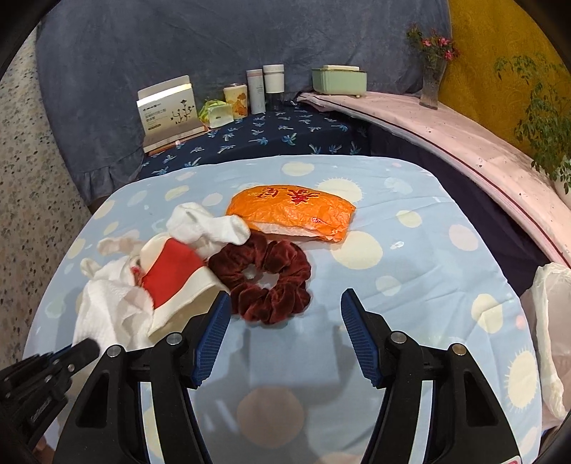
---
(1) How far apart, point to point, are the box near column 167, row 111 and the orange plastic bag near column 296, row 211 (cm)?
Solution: 72.9
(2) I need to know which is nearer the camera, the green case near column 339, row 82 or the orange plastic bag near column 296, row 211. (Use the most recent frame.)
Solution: orange plastic bag
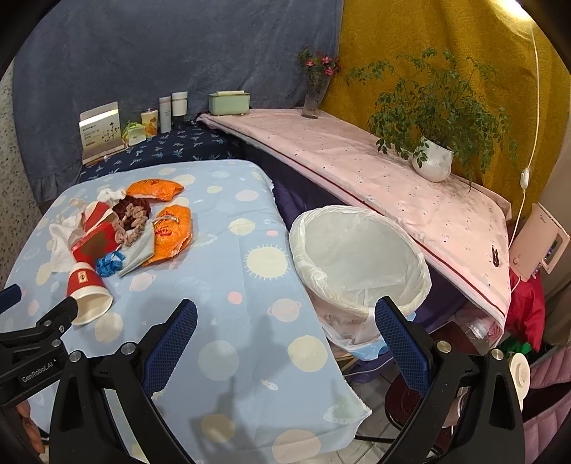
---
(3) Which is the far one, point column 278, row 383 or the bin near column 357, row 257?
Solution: bin near column 357, row 257
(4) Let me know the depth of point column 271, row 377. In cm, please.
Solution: 20.3
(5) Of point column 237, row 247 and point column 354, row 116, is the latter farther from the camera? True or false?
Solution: true
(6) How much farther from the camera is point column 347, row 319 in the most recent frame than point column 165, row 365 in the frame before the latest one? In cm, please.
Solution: 22.5
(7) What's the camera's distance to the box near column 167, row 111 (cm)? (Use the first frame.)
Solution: 60.8
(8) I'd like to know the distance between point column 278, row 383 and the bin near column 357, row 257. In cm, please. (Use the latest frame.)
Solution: 36.2
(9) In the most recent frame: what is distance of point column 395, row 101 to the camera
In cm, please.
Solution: 54.5
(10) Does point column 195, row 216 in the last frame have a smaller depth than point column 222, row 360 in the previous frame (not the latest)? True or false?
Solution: false
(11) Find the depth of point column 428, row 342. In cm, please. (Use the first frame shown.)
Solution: 13.7
